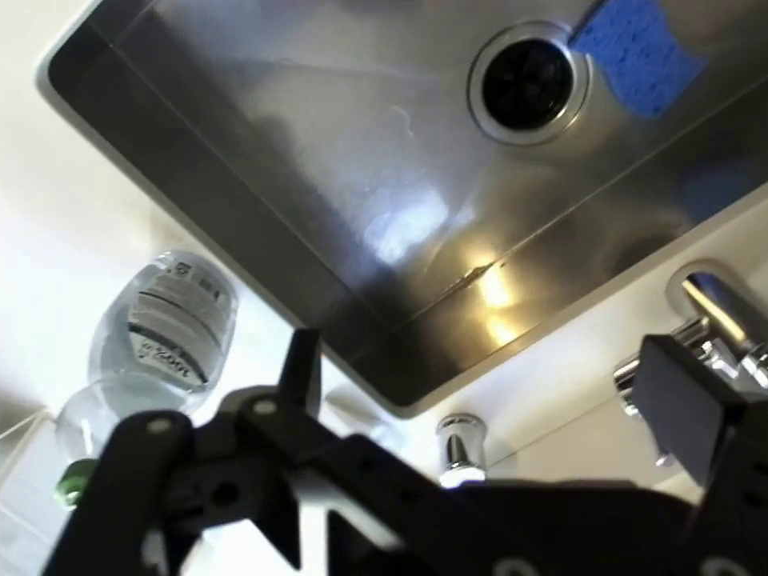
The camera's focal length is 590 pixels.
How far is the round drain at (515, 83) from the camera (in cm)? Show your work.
Real size: about 11.4 cm
Endpoints: (470, 83), (588, 83)
Size in pixels = 588 - 470 = 118 px
Depth = focal length * real size / size in pixels = 590 * 11.4 / 118 = 57.0 cm
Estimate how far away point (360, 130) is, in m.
0.589
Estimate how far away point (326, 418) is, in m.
0.532
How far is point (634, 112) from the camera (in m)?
0.567
